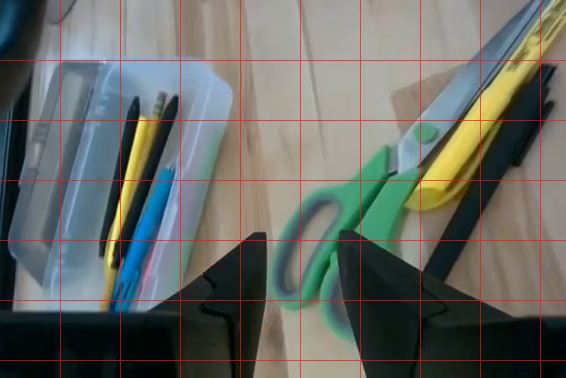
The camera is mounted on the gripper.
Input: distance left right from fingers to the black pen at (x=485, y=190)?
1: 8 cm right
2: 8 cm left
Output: 1
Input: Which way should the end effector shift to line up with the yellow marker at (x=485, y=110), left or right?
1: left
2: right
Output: 2
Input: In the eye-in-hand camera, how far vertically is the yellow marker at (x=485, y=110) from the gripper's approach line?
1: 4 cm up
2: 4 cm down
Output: 1
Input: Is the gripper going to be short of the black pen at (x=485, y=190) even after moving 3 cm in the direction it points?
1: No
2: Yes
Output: 2
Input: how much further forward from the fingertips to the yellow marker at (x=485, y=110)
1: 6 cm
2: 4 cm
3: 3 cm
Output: 1
